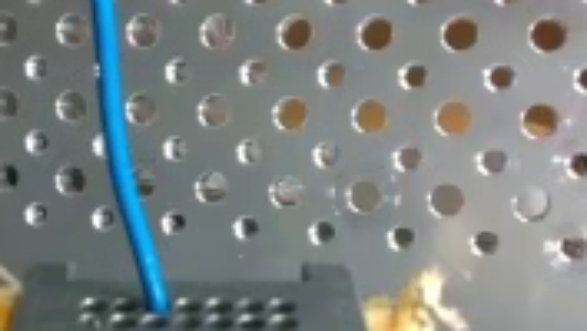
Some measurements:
Prompt: What depth does the camera see the surface at (187, 124) at in centimetres? Digits only.
Response: 26.3

Prompt: does the camera sit more than 10 centimetres from the surface at (363, 18)
Yes or no?
Response: Yes.

Prompt: From this vantage point, how far off is the surface at (528, 230) in centimetres? Digits only.
Response: 25.1

Prompt: How far are the surface at (528, 230) and the surface at (190, 266) from each other in centimetres? Digits only.
Response: 8.6

Prompt: what is distance of the surface at (439, 173) to the camera
(Unit: centimetres) Digits only.
Response: 25.3

